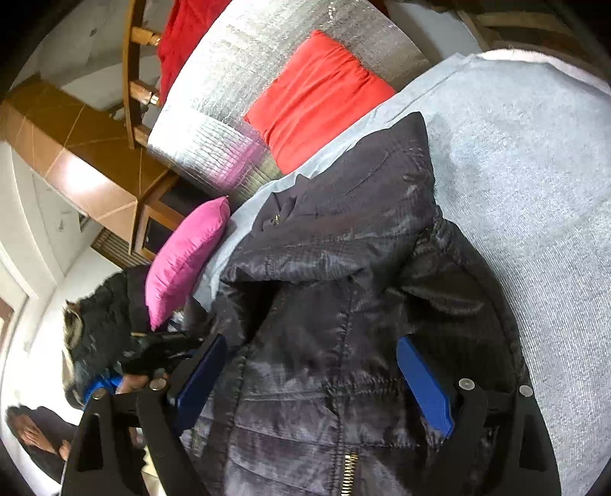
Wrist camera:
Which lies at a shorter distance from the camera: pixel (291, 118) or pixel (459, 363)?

pixel (459, 363)

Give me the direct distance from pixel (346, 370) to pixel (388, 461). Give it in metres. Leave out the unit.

0.065

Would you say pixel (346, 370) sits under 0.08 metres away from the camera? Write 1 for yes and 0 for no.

0

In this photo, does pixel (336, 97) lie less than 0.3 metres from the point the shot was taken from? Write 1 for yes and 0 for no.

0

